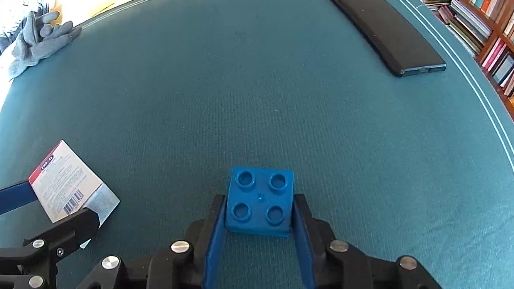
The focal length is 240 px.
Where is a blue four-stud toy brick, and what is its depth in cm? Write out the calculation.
Location: (258, 200)
Edges: (256, 235), (262, 168)
Size in pixels = sqrt((262 - 256)^2 + (235 - 168)^2) = 67 px
Physical size ≈ 3.2 cm
Depth = focal length * physical size / size in pixels = 240 * 3.2 / 67 = 11.5 cm
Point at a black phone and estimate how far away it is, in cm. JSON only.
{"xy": [383, 28], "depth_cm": 19.9}
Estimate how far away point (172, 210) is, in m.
0.13
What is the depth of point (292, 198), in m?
0.11
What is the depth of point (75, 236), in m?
0.09
